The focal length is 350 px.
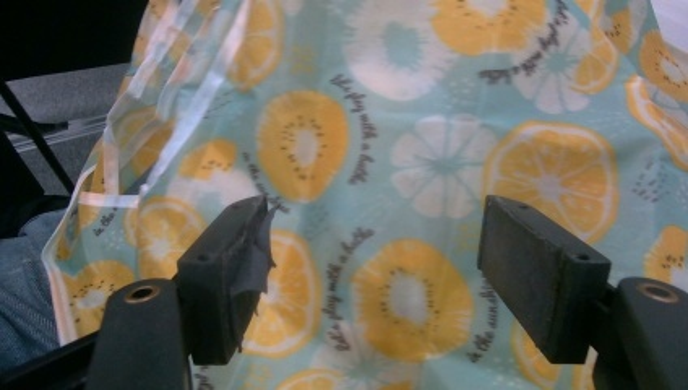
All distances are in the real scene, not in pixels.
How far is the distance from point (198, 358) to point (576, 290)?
0.076 meters

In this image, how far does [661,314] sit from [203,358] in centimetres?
8.3

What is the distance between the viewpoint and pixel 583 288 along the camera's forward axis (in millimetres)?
68

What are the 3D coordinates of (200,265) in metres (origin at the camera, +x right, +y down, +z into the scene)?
(-0.027, 0.014, 0.068)

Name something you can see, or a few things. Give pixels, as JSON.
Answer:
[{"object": "pale drawstring", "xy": [200, 96]}]

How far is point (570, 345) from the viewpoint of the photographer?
70mm

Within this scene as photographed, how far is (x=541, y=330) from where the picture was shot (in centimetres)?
7.5

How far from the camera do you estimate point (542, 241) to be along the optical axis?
2.99 inches

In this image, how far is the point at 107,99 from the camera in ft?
3.447

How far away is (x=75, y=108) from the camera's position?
1024 millimetres

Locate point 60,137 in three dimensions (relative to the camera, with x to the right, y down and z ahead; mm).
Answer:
(-780, -159, 966)

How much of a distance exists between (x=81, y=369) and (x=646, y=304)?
3.86 inches

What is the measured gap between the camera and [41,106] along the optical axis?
1020 mm

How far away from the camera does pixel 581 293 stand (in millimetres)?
68
